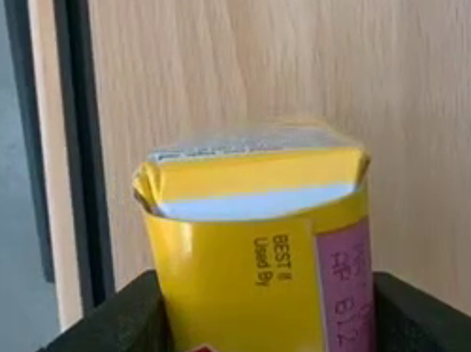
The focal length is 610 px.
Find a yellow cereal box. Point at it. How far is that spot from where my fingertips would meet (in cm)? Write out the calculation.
Where the fingertips would meet: at (269, 297), depth ≈ 11.0 cm
Yellow cereal box: at (251, 194), depth ≈ 8.7 cm
Ahead = object depth − fingertip depth = 8.7 − 11.0 = -2.3 cm
Right of the fingertips ≈ -0.5 cm
Down from the fingertips ≈ -1.8 cm
Distance = √(ahead² + right² + down²) = √((-2.3)² + (-0.5)² + (-1.8)²) = 3.0 cm
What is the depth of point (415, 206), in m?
0.215
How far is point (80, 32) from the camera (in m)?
0.252
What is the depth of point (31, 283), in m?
1.231
